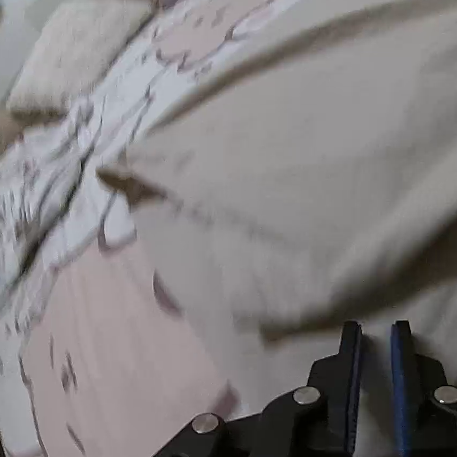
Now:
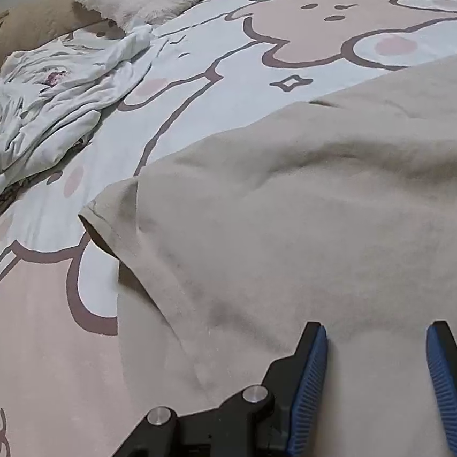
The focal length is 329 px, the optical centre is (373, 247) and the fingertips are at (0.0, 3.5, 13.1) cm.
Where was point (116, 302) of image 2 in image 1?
[135, 222]
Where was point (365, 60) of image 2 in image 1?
[241, 36]
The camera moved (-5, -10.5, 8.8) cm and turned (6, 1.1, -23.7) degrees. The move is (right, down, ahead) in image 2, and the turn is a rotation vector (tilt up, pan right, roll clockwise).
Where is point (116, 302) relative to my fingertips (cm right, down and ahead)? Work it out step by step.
Same point in image 1: (135, 222)
Lens distortion: too large to triangulate
Depth by eye ~ 12.9 cm
Right of the camera ~ -13.2 cm
Down from the camera ~ 2.8 cm
Offset = (right, down, depth) - fingertips = (-13.2, 2.8, 12.9) - (0.0, 3.5, 13.1) = (-13.2, -0.7, -0.2) cm
Between the fingers? no
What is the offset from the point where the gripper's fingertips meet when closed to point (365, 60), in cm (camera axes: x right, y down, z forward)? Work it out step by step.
Same point in image 1: (241, 36)
Lens distortion: too large to triangulate
Depth by eye ~ 25.3 cm
Right of the camera ~ -0.7 cm
Down from the camera ~ -16.3 cm
Offset = (right, down, depth) - fingertips = (-0.7, -16.3, 25.3) - (0.0, 3.5, 13.1) = (-0.7, -19.8, 12.2) cm
Between the fingers? no
